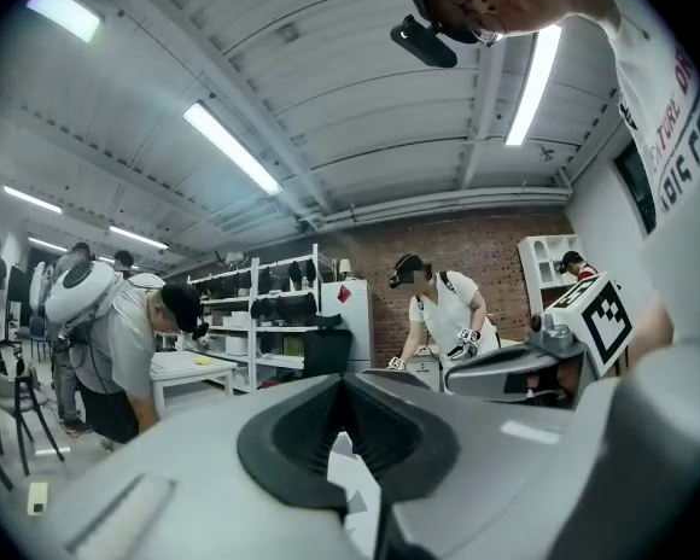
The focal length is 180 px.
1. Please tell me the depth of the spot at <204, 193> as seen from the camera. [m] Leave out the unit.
2.084
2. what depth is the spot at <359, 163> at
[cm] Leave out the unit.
205.0
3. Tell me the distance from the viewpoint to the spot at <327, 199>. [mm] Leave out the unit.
2536
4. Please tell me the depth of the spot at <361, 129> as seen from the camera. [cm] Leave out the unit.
159.0
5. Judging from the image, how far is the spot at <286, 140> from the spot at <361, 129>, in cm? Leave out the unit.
77.2
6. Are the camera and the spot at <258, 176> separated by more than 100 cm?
yes
